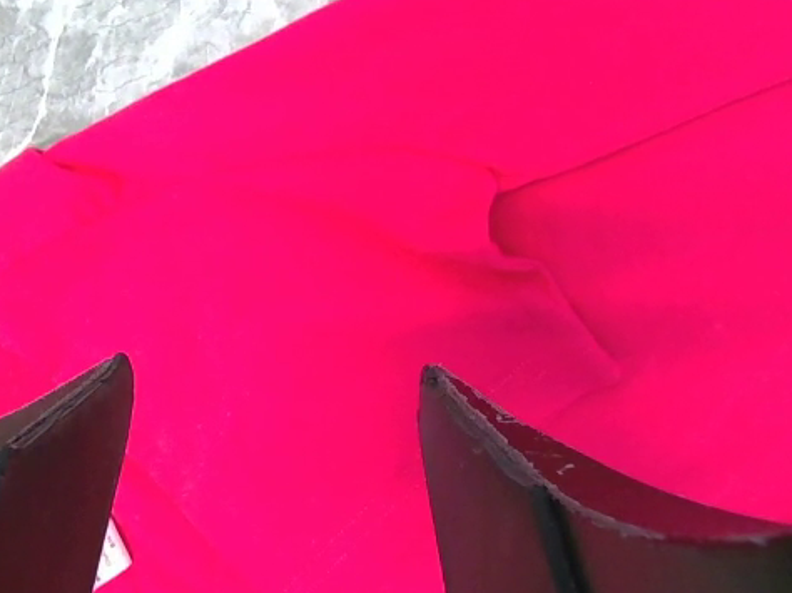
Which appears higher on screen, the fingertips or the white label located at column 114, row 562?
the fingertips
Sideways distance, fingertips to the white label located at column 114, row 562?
2.8in to the left
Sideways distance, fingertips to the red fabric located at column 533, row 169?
3.4in to the right
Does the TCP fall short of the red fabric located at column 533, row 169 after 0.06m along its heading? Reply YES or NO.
YES
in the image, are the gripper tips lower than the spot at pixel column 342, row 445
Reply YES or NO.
NO
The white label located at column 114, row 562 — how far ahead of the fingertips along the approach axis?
0.2in
